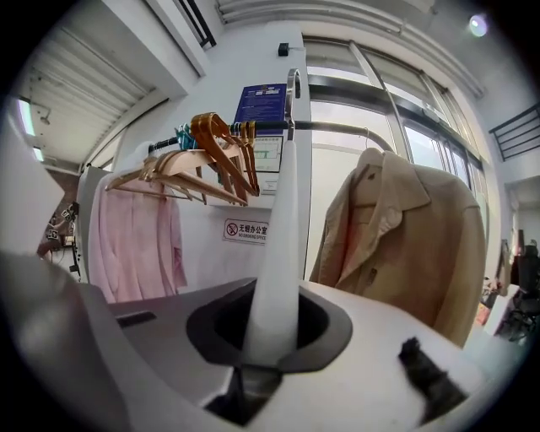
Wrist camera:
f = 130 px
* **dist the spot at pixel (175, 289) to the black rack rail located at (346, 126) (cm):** 96.5
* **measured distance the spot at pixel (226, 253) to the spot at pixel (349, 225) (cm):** 60.3
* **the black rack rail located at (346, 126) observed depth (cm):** 26.8
